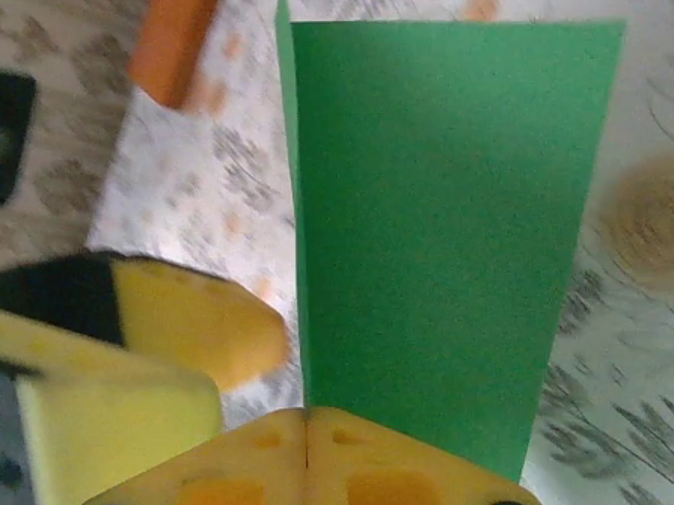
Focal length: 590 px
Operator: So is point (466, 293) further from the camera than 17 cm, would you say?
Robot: no
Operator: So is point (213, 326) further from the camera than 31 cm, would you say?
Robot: no
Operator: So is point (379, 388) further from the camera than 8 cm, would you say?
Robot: yes
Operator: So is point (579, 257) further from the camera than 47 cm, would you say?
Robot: no
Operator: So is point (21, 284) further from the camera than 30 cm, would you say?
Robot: no
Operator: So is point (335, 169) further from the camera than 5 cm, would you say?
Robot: yes
